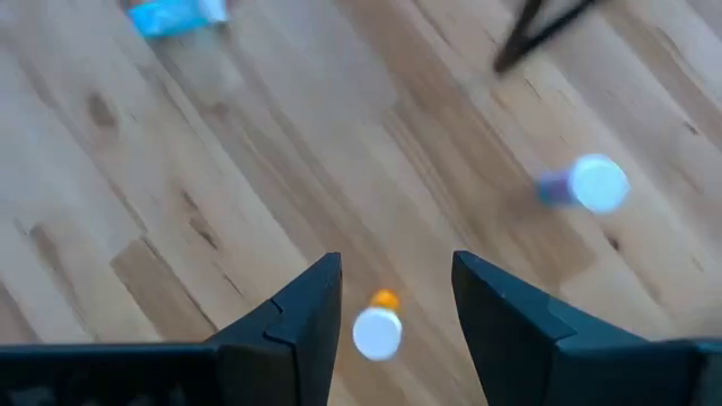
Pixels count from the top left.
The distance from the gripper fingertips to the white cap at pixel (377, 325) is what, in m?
0.102 meters
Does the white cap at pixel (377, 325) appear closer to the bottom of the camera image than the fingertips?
yes
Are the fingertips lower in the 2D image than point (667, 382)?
no
